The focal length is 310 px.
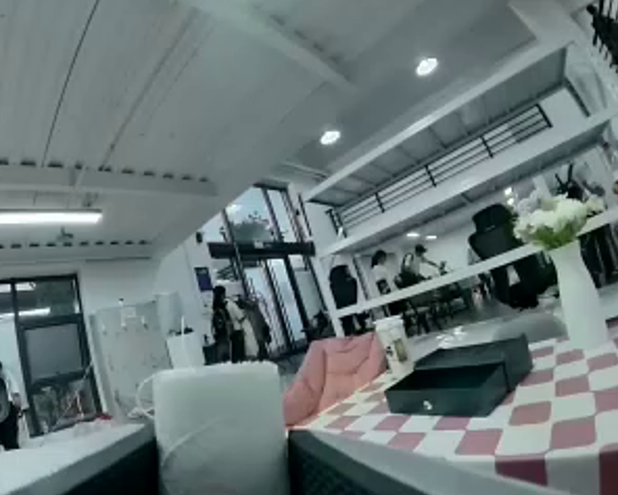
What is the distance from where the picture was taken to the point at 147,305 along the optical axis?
3986 millimetres

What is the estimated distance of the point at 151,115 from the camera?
225.0 cm

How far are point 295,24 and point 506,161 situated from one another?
1605 mm

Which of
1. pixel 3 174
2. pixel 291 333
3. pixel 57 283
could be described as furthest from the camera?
pixel 291 333

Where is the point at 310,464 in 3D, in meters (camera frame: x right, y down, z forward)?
(0.003, 0.059, 0.076)

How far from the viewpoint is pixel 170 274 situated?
4.772 meters

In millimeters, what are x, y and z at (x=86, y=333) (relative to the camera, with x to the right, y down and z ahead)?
(-3110, 1204, 3648)

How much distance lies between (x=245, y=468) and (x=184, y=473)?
1.7 centimetres

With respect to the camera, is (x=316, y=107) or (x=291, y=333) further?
(x=291, y=333)

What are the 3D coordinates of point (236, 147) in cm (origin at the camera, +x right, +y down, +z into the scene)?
(-71.6, -105.5, 318.0)

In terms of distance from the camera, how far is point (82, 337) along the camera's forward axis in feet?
11.951

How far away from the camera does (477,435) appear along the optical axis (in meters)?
0.468

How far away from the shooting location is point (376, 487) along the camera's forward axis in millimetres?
57

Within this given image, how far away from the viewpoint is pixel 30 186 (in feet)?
6.556

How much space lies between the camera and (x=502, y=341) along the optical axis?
72.5cm

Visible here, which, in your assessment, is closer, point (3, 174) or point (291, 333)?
point (3, 174)

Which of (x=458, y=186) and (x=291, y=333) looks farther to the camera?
(x=291, y=333)

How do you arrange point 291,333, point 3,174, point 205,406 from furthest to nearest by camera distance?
1. point 291,333
2. point 3,174
3. point 205,406

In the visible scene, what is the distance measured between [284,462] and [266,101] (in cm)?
295.2

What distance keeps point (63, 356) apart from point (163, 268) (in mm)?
2070

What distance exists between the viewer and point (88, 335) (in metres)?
3.580

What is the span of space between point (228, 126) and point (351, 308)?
1.967 metres

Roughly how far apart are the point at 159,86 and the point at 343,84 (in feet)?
4.794
